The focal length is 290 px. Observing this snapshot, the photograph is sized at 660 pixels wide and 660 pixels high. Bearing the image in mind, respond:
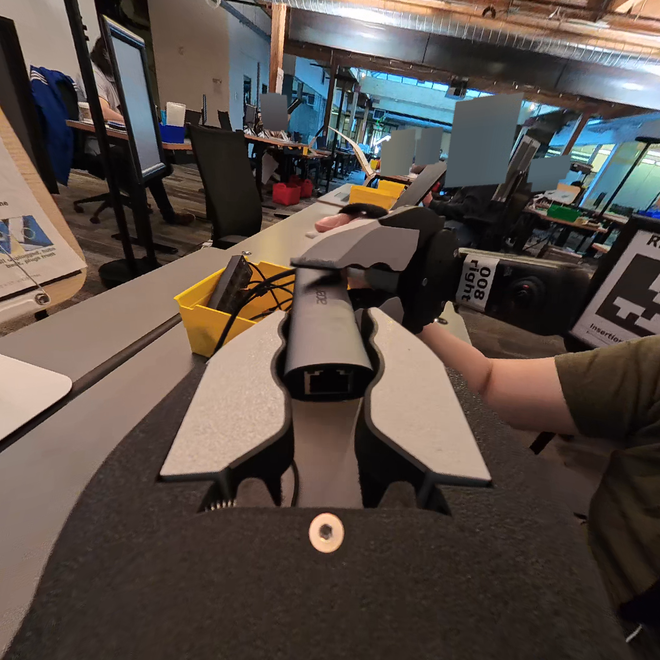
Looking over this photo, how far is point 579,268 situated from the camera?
166 millimetres

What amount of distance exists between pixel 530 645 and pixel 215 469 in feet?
0.19

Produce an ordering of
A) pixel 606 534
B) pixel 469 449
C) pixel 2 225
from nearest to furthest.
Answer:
pixel 469 449, pixel 2 225, pixel 606 534

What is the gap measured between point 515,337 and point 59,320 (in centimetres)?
265.9

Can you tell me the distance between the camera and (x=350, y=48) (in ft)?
16.40

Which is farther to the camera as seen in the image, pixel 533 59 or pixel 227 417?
pixel 533 59

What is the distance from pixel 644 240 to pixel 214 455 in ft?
2.96

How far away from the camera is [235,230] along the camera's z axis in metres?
1.41

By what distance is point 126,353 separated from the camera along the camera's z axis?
1.438ft

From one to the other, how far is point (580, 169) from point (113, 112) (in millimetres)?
5915

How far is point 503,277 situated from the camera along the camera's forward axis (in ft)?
0.65

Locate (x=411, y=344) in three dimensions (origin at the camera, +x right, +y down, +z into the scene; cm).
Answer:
(3.0, 0.5, 10.4)

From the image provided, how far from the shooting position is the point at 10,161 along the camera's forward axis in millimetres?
283

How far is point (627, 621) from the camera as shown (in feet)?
0.94

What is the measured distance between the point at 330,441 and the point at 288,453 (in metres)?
0.32

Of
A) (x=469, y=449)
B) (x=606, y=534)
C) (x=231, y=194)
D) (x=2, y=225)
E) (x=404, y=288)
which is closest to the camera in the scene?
(x=469, y=449)

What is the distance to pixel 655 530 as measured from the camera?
0.29 meters

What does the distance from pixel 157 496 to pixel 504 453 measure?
77 mm

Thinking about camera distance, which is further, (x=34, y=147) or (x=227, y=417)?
(x=34, y=147)

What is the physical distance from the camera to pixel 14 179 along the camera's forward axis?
0.29 meters

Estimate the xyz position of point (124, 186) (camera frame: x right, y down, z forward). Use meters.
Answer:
(-1.635, -1.141, 2.289)

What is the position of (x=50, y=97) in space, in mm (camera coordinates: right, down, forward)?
(-2198, -1827, 2272)

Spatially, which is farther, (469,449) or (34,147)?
(34,147)
